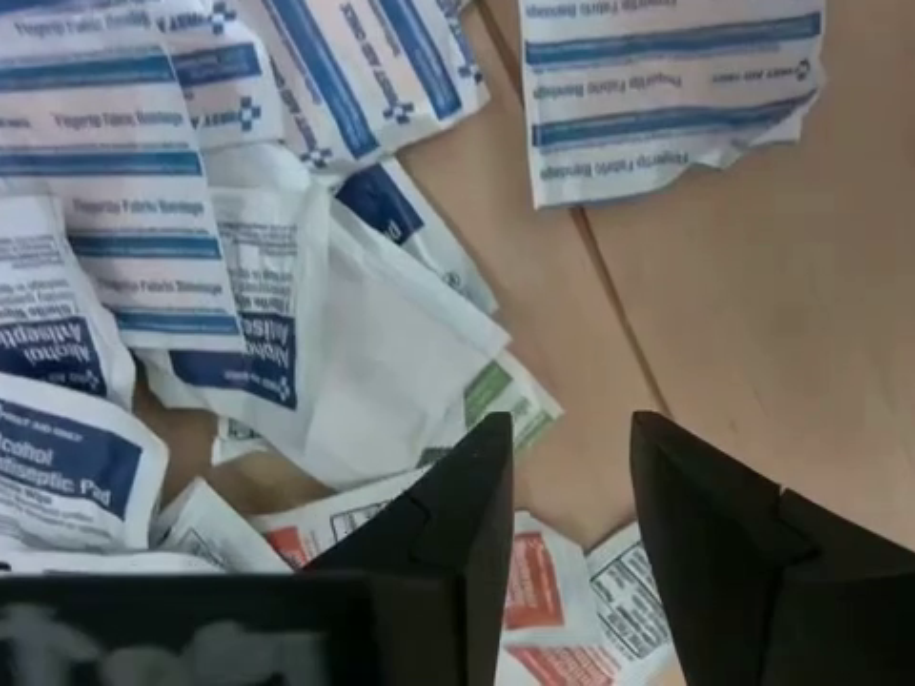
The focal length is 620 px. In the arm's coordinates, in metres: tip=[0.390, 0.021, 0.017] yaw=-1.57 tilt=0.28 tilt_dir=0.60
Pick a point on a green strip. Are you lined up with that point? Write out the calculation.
Green strip: at (494, 380)
Going straight down, the gripper lands at: (592, 411)
Error right in the picture ≈ -0.021 m
Error up in the picture ≈ 0.007 m
Picture right, in the arm's axes = (cos(yaw), sin(yaw)) = (cos(-1.57), sin(-1.57)) = (0.001, -1.000)
Picture up, in the arm's axes = (-sin(yaw), cos(yaw)) = (1.000, 0.001)
Move = error right × picture right + error up × picture up = -0.021 × (0.001, -1.000) + 0.007 × (1.000, 0.001) = (0.007, 0.021) m
Goal = tip + move = (0.390, 0.021) + (0.007, 0.021) = (0.397, 0.042) m
Length of the move = √(0.007² + 0.021²) = 0.022 m
Lined up (within 0.02 m)? 0.022 ≥ 0.02, so no
